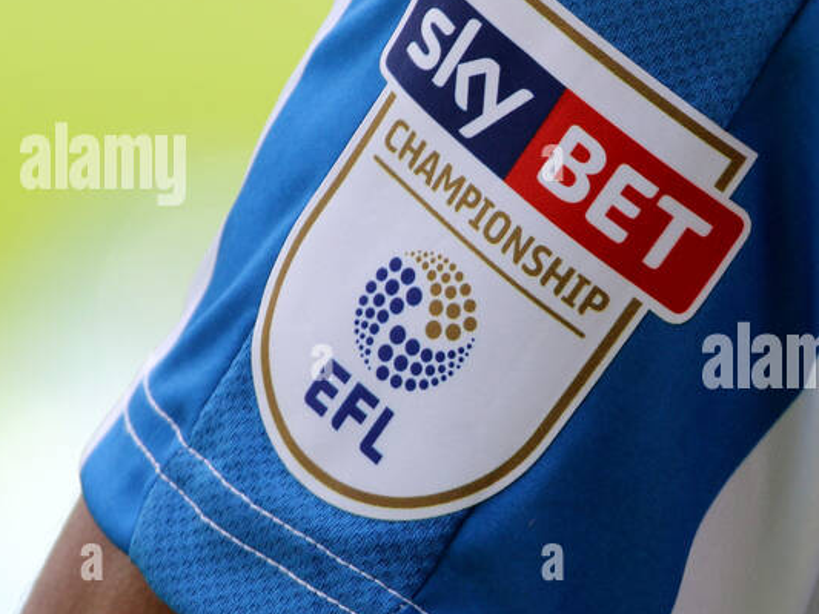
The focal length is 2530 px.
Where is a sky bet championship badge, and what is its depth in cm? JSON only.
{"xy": [484, 249], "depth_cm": 39.2}
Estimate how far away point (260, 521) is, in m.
0.401
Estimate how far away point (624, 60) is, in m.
0.387
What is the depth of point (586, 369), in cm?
39.1
